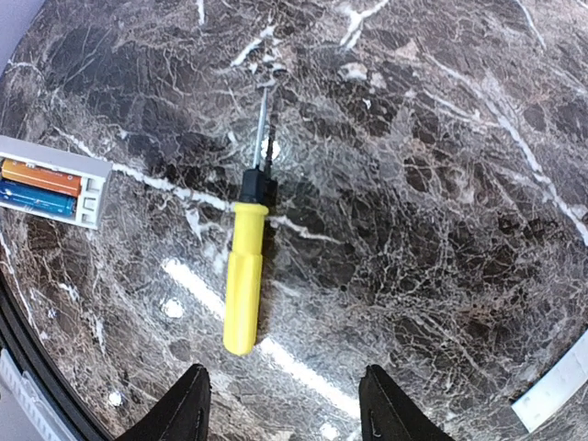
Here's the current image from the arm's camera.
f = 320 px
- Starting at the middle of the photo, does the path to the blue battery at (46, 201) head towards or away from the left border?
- Towards.
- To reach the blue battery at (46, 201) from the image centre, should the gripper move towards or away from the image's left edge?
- Towards.
